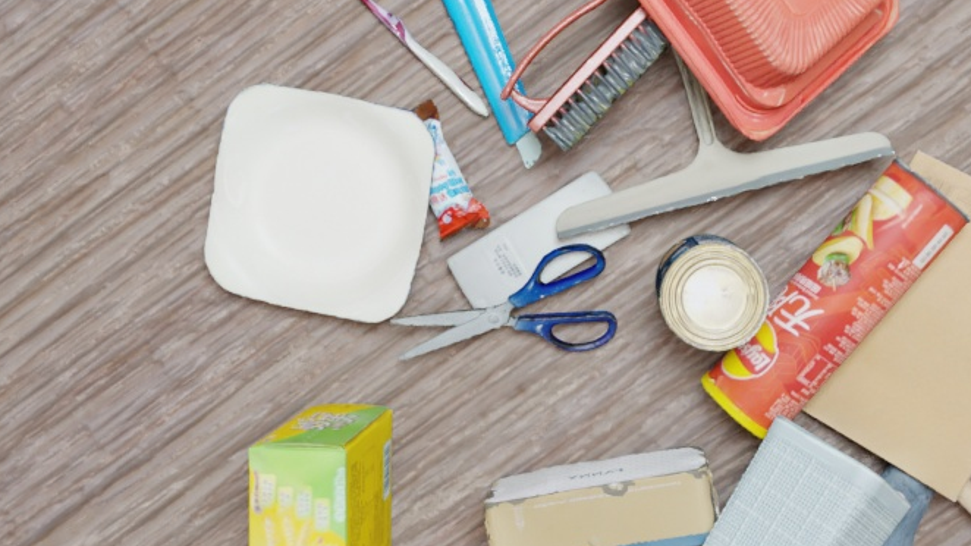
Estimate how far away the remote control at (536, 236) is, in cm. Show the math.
Edges: (456, 282), (611, 188)
True size across the view: about 13.6 cm
Apparent size = sqrt((611 - 456)^2 + (282 - 188)^2) = 181 px
Focal length: about 1350 px
Distance = focal length * true size / apparent size = 1350 * 13.6 / 181 = 101.4 cm
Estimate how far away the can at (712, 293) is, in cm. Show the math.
Edges: (712, 234), (713, 352)
True size across the view: about 8.4 cm
Apparent size = sqrt((713 - 712)^2 + (352 - 234)^2) = 118 px
Distance = focal length * true size / apparent size = 1350 * 8.4 / 118 = 96.1 cm
